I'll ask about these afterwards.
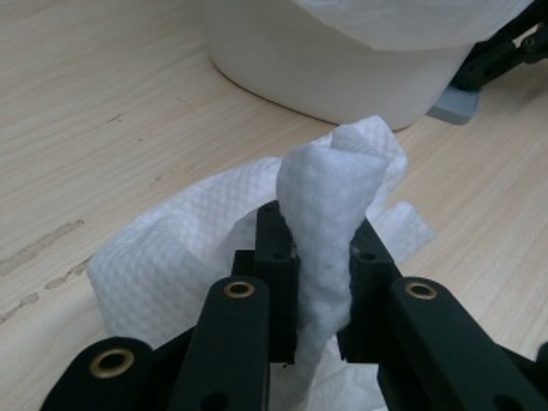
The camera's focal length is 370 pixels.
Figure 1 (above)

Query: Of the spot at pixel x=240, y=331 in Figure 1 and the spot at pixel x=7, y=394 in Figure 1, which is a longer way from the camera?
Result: Between the spot at pixel x=240, y=331 in Figure 1 and the spot at pixel x=7, y=394 in Figure 1, the greater distance from the camera belongs to the spot at pixel x=7, y=394 in Figure 1.
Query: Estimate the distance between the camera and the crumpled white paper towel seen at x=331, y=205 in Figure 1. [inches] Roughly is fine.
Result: Seen from the camera, the crumpled white paper towel seen at x=331, y=205 in Figure 1 lies at a depth of 3 in.
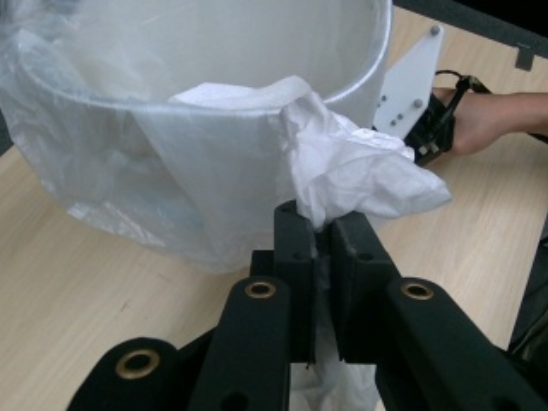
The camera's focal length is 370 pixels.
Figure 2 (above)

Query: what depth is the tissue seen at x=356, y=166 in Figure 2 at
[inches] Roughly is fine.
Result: In camera coordinates, the tissue seen at x=356, y=166 in Figure 2 has a depth of 4 in.
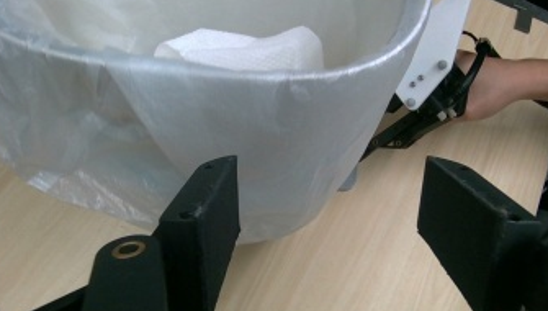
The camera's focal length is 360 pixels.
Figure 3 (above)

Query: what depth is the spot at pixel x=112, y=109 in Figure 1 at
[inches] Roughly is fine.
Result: Relative to the camera, the spot at pixel x=112, y=109 in Figure 1 sits at a depth of 10 in.
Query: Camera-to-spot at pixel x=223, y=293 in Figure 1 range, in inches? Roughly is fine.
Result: The photo places the spot at pixel x=223, y=293 in Figure 1 at a depth of 3 in.
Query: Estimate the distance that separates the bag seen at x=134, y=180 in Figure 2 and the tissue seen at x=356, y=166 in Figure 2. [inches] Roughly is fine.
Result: The straight-line distance between the bag seen at x=134, y=180 in Figure 2 and the tissue seen at x=356, y=166 in Figure 2 is 7 in.
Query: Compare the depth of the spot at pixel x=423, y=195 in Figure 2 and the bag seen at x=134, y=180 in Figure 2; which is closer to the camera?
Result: In the depth comparison of the spot at pixel x=423, y=195 in Figure 2 and the bag seen at x=134, y=180 in Figure 2, the closer one is the spot at pixel x=423, y=195 in Figure 2.
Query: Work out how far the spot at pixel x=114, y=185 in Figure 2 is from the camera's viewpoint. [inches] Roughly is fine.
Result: The spot at pixel x=114, y=185 in Figure 2 has a depth from the camera of 9 in.
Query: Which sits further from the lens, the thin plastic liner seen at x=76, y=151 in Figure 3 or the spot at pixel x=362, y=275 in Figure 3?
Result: Of the spot at pixel x=362, y=275 in Figure 3 and the thin plastic liner seen at x=76, y=151 in Figure 3, the more remote from the camera is the spot at pixel x=362, y=275 in Figure 3.
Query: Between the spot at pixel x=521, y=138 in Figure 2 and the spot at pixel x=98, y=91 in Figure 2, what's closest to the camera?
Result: Between the spot at pixel x=521, y=138 in Figure 2 and the spot at pixel x=98, y=91 in Figure 2, the one closer to the camera is the spot at pixel x=98, y=91 in Figure 2.
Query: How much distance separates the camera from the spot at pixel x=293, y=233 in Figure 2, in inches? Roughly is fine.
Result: From the lens, the spot at pixel x=293, y=233 in Figure 2 is about 4 in away.
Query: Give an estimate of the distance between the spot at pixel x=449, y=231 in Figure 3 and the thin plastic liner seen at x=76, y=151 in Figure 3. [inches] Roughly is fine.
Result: Straight-line distance, the spot at pixel x=449, y=231 in Figure 3 to the thin plastic liner seen at x=76, y=151 in Figure 3: 7 in.
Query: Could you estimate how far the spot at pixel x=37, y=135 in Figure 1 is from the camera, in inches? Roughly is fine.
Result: By my estimate, the spot at pixel x=37, y=135 in Figure 1 is 9 in from the camera.
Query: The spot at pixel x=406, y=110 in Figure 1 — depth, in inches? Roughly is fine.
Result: Along the camera's viewing axis, the spot at pixel x=406, y=110 in Figure 1 is 10 in out.
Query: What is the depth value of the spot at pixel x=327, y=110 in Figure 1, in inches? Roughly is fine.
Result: The estimated depth of the spot at pixel x=327, y=110 in Figure 1 from the camera is 10 in.
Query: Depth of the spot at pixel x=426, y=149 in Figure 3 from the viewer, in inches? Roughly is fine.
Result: The z-distance from the camera to the spot at pixel x=426, y=149 in Figure 3 is 15 in.
